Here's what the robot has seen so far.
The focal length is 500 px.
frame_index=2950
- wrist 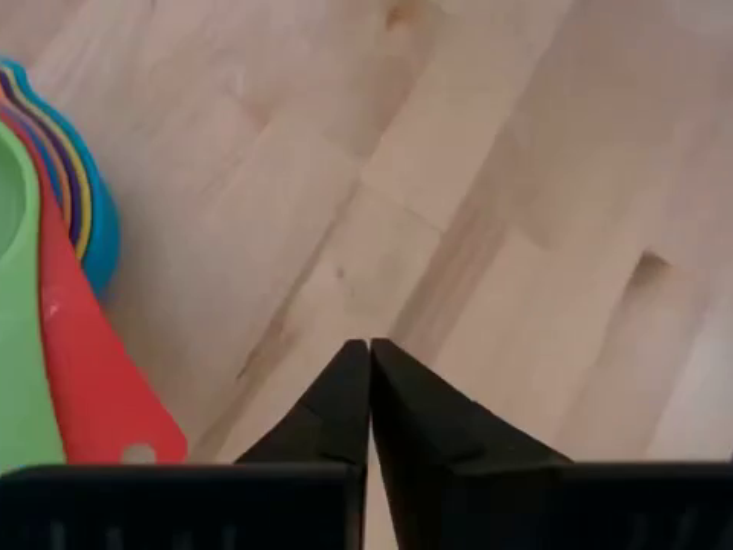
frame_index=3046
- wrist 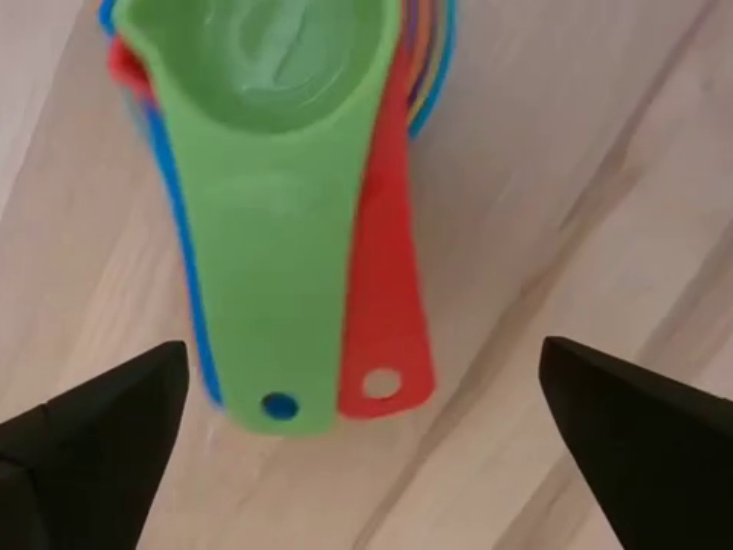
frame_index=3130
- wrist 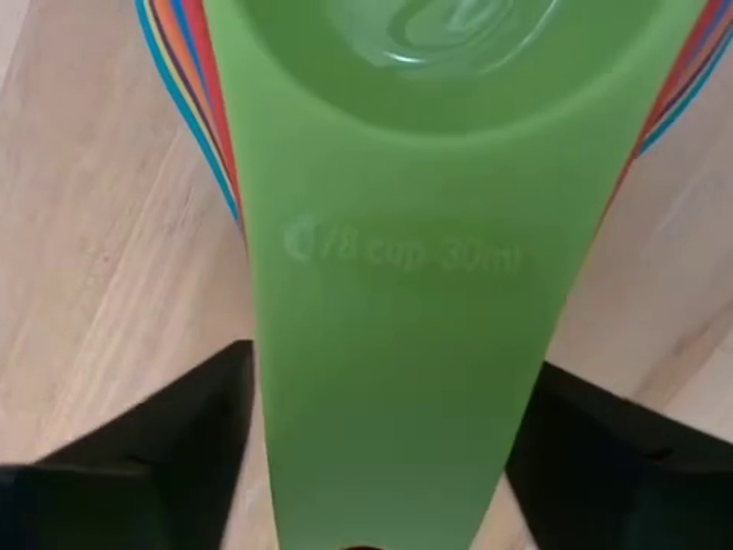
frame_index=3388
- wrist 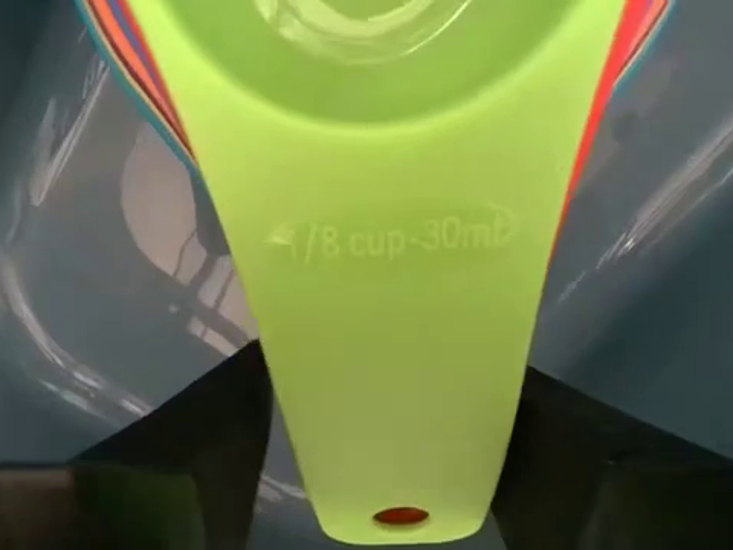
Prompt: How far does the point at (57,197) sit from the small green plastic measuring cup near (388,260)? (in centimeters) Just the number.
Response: 11.7

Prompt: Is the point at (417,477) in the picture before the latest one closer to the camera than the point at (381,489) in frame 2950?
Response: Yes.

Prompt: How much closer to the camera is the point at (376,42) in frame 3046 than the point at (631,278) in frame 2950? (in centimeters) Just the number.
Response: 15.1

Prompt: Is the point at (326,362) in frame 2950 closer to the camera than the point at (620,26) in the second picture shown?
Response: No.

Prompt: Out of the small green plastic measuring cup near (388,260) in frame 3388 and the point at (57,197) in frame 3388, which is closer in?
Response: small green plastic measuring cup near (388,260) in frame 3388

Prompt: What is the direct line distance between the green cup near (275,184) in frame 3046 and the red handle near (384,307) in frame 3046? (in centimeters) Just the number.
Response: 3.9

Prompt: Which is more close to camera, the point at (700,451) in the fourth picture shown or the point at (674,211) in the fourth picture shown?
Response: point at (700,451) in the fourth picture shown

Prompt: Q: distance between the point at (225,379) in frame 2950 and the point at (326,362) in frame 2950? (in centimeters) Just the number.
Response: 4.3

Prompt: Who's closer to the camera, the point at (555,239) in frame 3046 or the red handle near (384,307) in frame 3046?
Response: red handle near (384,307) in frame 3046

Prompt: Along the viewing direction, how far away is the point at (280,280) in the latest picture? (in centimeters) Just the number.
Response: 6.0

